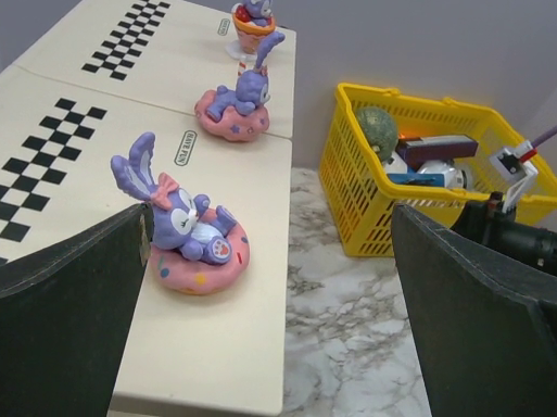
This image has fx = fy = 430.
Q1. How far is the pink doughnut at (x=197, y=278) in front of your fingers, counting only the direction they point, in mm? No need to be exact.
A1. Around 23 mm

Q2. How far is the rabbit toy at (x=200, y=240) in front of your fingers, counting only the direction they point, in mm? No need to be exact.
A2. Around 42 mm

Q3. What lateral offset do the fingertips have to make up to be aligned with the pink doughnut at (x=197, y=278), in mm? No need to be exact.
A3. 46 mm to the left

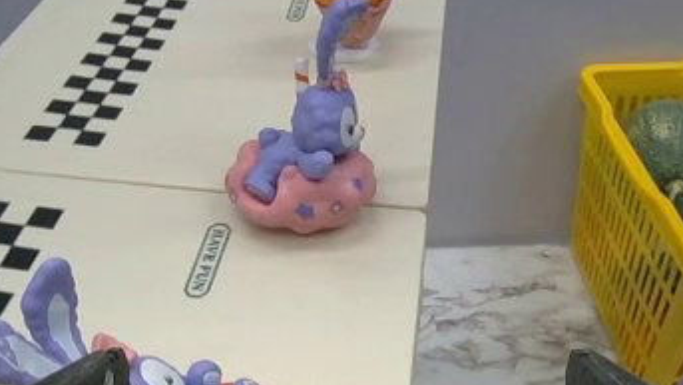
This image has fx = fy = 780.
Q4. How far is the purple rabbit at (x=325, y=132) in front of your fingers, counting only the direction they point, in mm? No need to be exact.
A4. Around 159 mm

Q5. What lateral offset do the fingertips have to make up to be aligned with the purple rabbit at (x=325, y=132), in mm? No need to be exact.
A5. 14 mm to the left

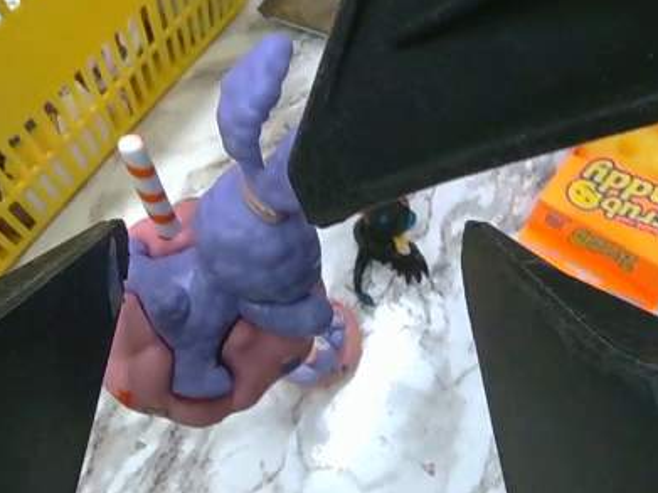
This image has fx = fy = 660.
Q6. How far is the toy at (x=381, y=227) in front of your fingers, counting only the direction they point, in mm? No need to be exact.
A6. Around 171 mm

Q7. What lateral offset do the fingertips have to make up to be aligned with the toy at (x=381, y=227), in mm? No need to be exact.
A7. 48 mm to the right

